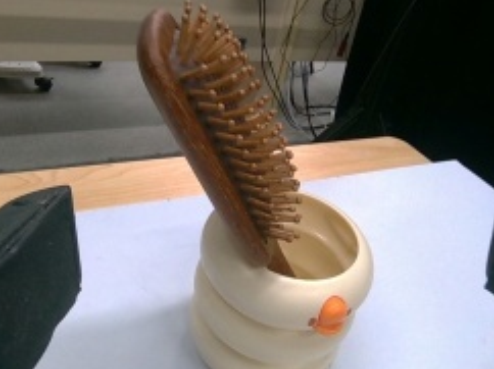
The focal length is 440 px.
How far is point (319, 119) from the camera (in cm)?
193.6
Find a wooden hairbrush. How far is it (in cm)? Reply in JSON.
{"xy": [203, 82], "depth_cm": 17.4}
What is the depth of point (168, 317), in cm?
31.1
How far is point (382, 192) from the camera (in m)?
0.491
